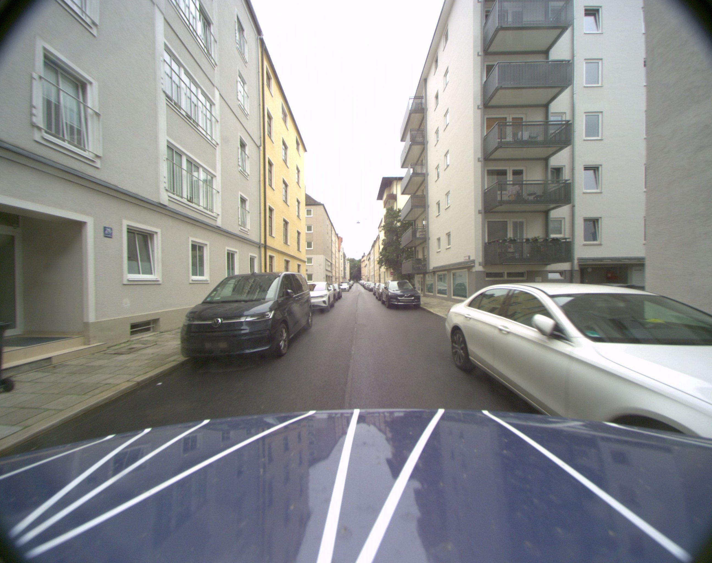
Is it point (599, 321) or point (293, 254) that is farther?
point (293, 254)

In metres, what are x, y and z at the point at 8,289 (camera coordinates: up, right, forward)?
(-0.11, -7.56, 5.42)

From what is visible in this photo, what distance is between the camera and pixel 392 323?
9829 millimetres

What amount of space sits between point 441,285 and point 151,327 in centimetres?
1673

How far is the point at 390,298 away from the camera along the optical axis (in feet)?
46.2

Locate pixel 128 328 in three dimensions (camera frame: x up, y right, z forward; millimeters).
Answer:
(-1106, -5759, 6292)

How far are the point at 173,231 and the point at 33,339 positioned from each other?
13.1 feet

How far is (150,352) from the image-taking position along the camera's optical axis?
6.00 meters

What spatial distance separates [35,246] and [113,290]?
1528mm

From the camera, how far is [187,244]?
27.9 ft

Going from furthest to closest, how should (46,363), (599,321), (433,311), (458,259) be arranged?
(458,259)
(433,311)
(46,363)
(599,321)

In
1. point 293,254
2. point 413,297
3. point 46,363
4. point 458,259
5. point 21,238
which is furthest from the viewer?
point 293,254

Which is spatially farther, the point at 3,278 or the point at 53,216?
the point at 3,278

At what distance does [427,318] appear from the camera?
11.2 m

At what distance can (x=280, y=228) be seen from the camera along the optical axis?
18708mm

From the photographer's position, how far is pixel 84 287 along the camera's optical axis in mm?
5327

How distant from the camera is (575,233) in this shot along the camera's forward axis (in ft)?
42.8

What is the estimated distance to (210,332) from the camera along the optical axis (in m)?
4.44

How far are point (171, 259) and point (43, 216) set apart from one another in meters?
3.25

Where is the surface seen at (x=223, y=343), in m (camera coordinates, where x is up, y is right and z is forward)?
(-1.05, -2.39, 4.45)

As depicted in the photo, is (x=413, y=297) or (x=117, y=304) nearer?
(x=117, y=304)

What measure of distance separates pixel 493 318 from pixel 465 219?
11.9m

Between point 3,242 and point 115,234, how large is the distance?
1.73m
